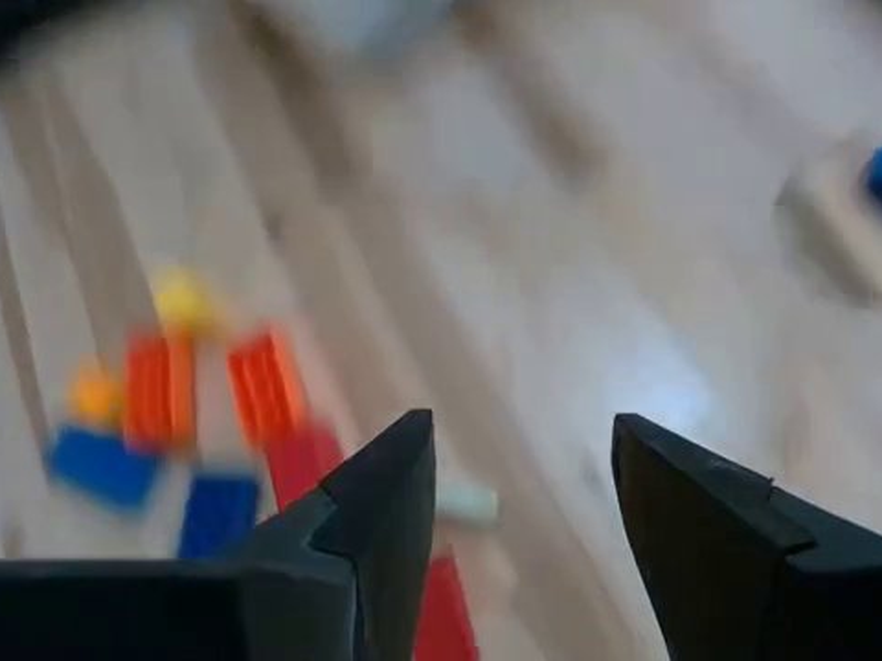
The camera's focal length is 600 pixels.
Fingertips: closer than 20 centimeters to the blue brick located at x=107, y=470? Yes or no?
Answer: no
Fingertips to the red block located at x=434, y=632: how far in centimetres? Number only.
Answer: 20.9
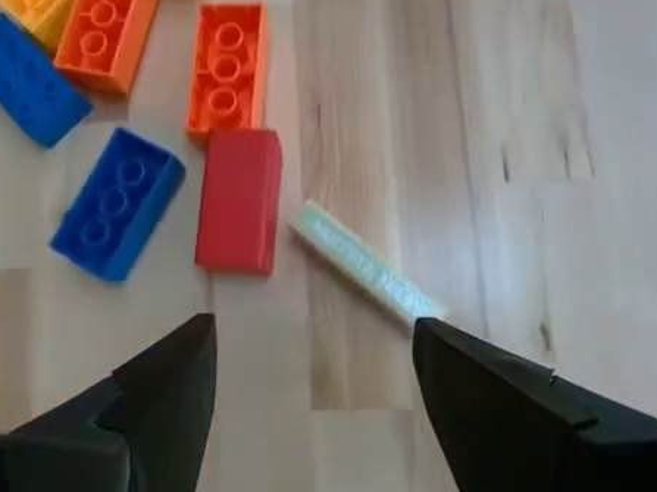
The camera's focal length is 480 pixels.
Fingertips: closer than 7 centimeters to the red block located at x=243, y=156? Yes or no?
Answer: no
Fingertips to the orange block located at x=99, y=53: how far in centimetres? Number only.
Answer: 18.8
